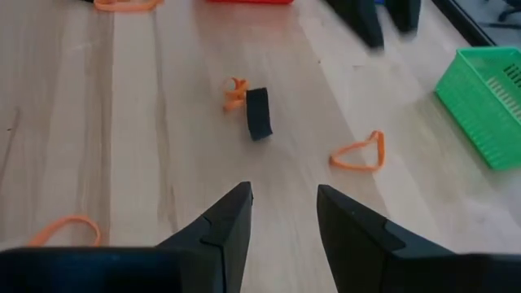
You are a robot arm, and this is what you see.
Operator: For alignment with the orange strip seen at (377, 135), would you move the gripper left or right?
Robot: Horizontally, the orange strip seen at (377, 135) is offset from the gripper to the right.
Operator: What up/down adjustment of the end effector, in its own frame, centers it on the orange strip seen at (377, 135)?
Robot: The gripper's vertical error to the orange strip seen at (377, 135), expressed in its own frame, is 3.3 cm down.
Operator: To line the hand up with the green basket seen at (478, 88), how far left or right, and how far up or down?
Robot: The gripper is lined up with the green basket once it moves 23.0 cm to the right and 1.6 cm up.
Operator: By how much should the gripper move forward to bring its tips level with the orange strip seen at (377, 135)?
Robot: Counting only the direction the gripper points, the orange strip seen at (377, 135) is ahead of the jaw tips by 18.0 cm.
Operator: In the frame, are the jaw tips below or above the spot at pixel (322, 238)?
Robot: The jaw tips appear above the spot at pixel (322, 238) in the frame.
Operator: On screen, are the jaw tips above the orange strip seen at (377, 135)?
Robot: No.
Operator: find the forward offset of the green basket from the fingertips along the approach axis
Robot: The forward offset of the green basket from the gripper's fingertips along the approach axis is 20.1 cm.
